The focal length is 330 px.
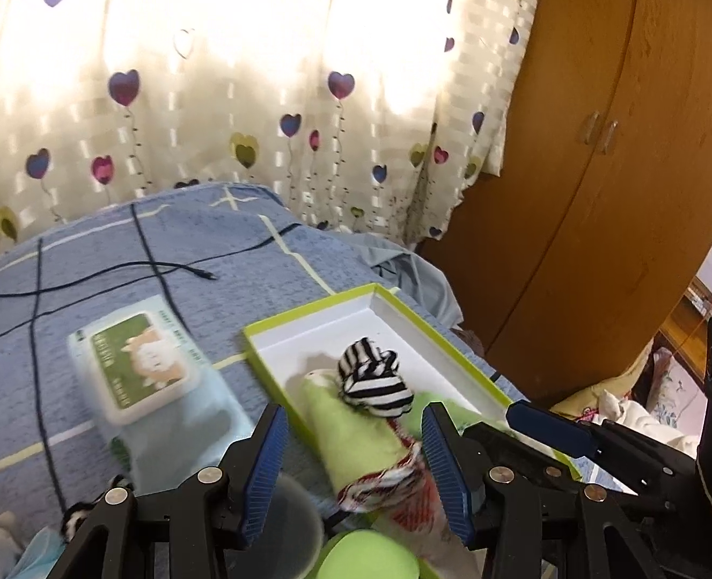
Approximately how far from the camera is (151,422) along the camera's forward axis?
0.470 ft

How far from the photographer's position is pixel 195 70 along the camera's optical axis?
0.387 m

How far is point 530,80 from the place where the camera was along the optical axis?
0.690 meters

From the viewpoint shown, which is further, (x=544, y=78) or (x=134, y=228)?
(x=544, y=78)

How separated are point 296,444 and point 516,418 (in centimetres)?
15.2

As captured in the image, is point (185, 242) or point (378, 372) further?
point (185, 242)

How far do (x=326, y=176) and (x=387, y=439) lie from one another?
68.2cm

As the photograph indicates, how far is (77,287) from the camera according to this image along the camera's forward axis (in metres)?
0.284

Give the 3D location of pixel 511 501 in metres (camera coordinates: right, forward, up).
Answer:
(0.037, 0.059, -0.048)

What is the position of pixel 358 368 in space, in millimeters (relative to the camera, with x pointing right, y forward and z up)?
(1, 196, -48)

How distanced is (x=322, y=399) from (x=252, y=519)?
0.461 feet

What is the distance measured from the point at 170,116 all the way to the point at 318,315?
405 mm

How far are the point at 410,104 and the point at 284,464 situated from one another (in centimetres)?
76.8

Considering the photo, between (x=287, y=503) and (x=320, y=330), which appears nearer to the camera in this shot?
(x=287, y=503)

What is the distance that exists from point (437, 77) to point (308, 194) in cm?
44.0

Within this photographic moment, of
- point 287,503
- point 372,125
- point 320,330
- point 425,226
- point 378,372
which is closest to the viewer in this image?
point 287,503

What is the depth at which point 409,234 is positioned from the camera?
105.9cm

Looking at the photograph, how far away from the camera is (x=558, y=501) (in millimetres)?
61

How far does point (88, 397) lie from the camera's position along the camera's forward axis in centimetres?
15.4

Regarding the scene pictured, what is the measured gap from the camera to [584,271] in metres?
0.737

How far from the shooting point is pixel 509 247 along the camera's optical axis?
0.900 metres

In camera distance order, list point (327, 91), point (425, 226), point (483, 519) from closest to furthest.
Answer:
1. point (483, 519)
2. point (327, 91)
3. point (425, 226)

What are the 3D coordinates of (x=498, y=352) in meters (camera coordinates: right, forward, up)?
(0.475, 1.016, -0.199)
